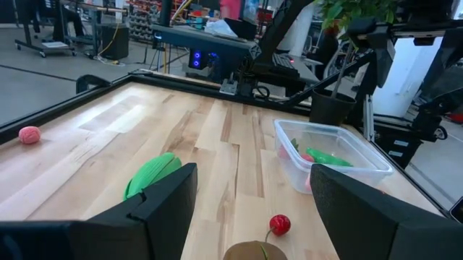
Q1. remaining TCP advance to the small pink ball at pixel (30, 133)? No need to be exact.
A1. Along the tool axis, the small pink ball at pixel (30, 133) sits beyond the tool tip by 24 cm.

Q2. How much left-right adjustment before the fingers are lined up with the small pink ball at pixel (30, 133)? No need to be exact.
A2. To line the gripper up with the small pink ball at pixel (30, 133), it needs to move 33 cm to the left.

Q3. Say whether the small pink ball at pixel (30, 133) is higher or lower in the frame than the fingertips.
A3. The small pink ball at pixel (30, 133) is higher in the frame.

